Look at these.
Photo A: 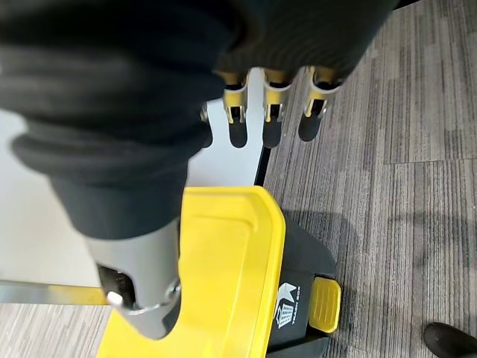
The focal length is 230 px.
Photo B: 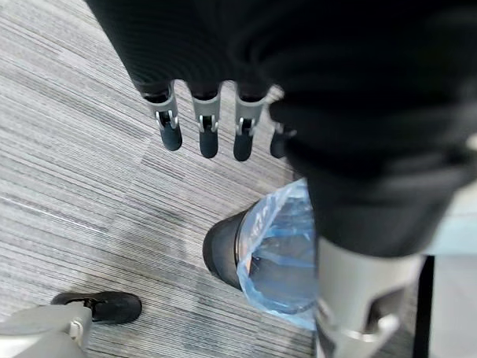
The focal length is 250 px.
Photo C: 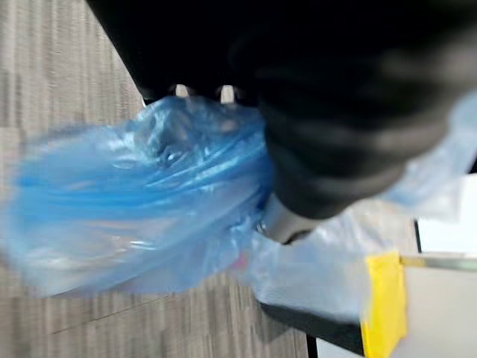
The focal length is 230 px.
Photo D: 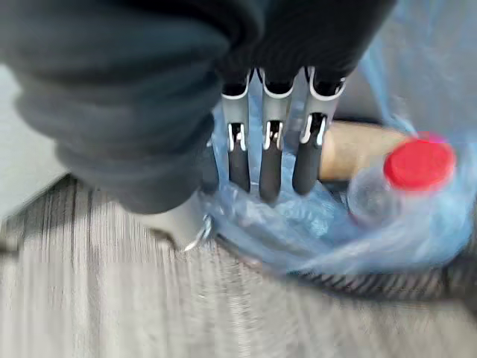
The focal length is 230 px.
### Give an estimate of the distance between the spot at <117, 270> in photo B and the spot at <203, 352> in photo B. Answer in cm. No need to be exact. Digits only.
28

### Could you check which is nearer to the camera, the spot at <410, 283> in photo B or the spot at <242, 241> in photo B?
spot at <410, 283> in photo B

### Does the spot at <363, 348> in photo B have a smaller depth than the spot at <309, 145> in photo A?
yes

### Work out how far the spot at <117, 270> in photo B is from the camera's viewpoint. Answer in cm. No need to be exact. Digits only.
53

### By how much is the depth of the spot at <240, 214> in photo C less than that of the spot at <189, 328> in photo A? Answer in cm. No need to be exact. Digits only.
21

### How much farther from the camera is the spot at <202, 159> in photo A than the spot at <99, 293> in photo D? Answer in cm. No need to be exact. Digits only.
23

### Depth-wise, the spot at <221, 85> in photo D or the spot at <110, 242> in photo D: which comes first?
spot at <221, 85> in photo D

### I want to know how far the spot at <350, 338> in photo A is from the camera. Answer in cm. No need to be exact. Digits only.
54

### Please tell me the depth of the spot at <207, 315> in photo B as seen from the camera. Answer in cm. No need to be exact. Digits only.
58

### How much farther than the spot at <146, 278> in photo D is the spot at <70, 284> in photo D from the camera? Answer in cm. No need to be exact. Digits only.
6

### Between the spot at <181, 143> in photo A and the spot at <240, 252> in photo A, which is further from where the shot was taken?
spot at <240, 252> in photo A

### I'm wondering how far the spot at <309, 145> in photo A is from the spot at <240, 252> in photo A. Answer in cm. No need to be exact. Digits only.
60

